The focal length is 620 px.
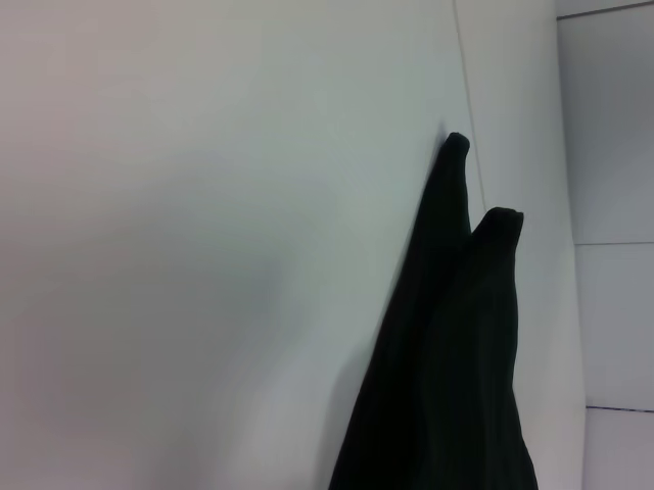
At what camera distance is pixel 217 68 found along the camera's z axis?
0.484 feet

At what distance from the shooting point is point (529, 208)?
23.81 inches

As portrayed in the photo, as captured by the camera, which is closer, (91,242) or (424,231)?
(91,242)

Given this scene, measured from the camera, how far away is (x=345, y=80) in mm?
216

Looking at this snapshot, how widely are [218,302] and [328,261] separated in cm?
6.2

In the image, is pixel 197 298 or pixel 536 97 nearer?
pixel 197 298

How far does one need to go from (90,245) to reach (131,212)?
0.012 meters

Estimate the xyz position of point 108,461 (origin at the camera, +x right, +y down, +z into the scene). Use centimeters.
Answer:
(-3.9, 3.9, 11.5)

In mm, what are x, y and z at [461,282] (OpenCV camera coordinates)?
(67, 16, 296)

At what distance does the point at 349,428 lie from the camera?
0.215 m

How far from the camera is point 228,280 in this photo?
15.0 centimetres

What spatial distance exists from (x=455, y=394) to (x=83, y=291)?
7.55 inches

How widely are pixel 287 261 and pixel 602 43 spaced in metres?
0.843

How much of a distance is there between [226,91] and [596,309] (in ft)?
3.567

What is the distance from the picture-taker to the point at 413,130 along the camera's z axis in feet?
0.934

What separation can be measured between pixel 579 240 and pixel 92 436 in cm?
104.1

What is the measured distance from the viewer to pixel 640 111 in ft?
2.939

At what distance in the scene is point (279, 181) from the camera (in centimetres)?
17.3

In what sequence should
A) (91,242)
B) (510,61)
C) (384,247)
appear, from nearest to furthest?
1. (91,242)
2. (384,247)
3. (510,61)

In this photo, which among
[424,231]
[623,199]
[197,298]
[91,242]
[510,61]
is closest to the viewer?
[91,242]

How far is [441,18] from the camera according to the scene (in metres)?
0.335

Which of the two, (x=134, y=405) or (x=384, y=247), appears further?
(x=384, y=247)

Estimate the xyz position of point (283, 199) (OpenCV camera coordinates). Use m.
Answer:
(-0.010, -0.014, 0.175)
